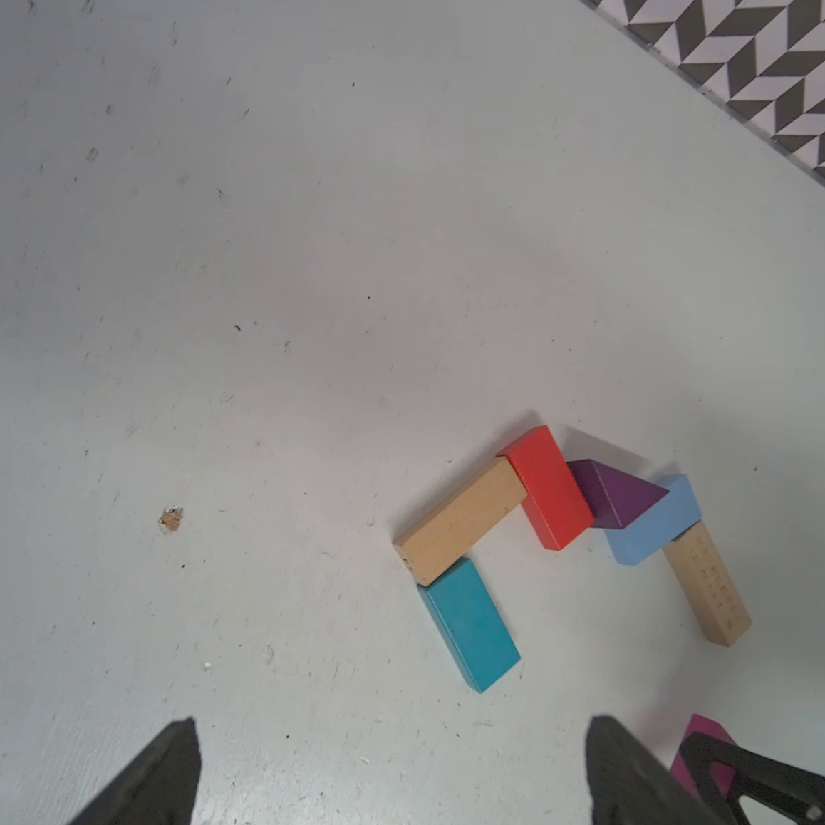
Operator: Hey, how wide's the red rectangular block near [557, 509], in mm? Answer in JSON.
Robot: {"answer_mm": 33}
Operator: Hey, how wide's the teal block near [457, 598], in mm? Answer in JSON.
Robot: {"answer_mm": 32}
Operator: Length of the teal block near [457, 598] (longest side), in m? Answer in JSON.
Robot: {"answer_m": 0.060}
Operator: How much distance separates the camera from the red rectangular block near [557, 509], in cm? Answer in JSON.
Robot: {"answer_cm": 26.7}
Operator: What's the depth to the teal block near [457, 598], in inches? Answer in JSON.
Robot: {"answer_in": 9.8}
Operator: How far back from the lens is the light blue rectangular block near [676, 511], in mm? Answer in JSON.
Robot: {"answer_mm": 294}
